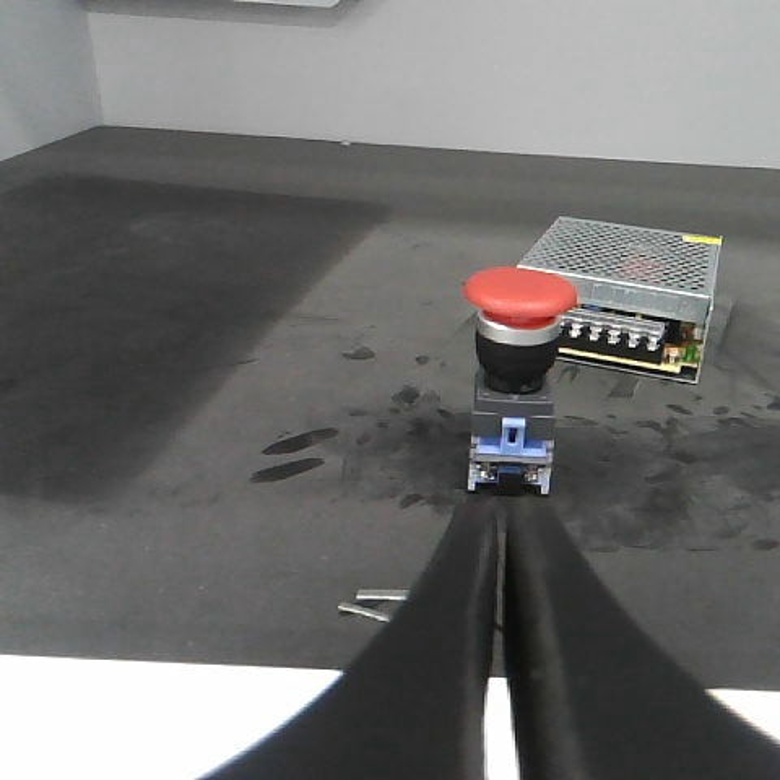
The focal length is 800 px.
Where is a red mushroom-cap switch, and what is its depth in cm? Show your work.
Pixel: (514, 296)
Edge pixels: (467, 297), (576, 297)
Span in the image = 576 − 467 = 109 px
Physical span ≈ 3.7 cm
Distance from the camera = focal length × physical span / span in the image = 800 × 3.7 / 109 = 27.2 cm
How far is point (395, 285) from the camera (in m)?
0.481
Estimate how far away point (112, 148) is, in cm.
76.3
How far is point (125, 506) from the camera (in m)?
0.273
